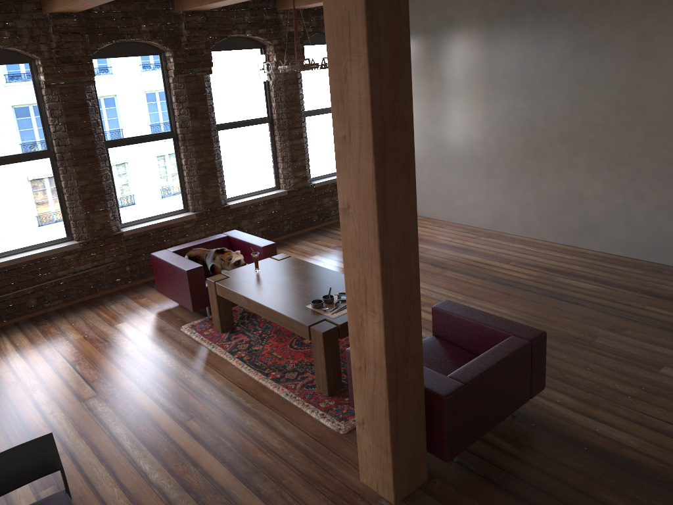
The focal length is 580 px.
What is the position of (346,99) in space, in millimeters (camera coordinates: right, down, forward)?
(46, -609, 2816)

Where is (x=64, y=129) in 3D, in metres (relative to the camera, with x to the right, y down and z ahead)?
(-2.95, -1.05, 6.33)

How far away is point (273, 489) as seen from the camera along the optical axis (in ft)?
11.6

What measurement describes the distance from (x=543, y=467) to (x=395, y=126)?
2288mm

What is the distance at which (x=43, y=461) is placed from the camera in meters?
2.56

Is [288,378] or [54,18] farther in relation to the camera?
[54,18]

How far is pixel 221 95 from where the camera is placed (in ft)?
25.2

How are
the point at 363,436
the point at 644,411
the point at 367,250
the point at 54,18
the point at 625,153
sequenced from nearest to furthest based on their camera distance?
the point at 367,250 < the point at 363,436 < the point at 644,411 < the point at 54,18 < the point at 625,153

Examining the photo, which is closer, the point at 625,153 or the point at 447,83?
the point at 625,153

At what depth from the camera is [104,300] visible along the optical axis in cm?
671

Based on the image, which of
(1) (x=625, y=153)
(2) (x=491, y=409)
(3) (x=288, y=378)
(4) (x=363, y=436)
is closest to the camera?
(4) (x=363, y=436)

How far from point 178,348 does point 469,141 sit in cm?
482

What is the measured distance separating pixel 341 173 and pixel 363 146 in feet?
0.76

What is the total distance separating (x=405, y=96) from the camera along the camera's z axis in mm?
2838

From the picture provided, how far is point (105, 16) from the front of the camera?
20.9 ft

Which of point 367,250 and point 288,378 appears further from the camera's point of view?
point 288,378

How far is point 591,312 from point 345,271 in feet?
11.0

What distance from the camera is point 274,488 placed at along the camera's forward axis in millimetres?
3540

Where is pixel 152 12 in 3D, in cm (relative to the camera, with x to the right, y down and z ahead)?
(-211, -245, 669)

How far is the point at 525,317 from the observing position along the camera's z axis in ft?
17.9

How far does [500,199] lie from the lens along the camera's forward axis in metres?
7.88

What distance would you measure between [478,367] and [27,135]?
17.4ft

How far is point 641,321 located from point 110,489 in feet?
14.8
